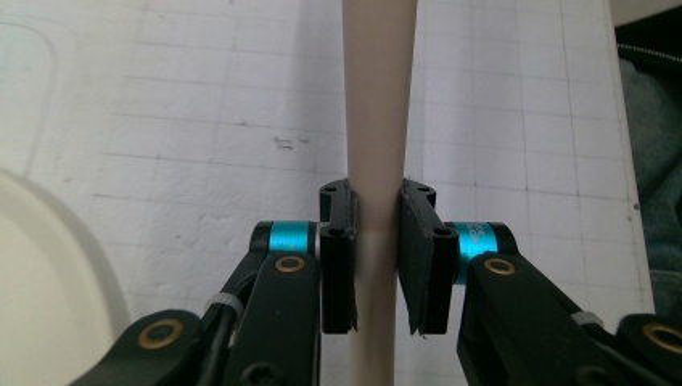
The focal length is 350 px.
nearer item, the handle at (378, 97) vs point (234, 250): The handle at (378, 97).
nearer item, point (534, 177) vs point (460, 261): Point (460, 261).
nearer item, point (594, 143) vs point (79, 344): Point (79, 344).
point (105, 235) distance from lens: 14.7 centimetres.
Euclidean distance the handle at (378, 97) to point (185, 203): 10.8 centimetres.
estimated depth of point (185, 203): 15.2 centimetres.
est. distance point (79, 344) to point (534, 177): 19.7 centimetres.
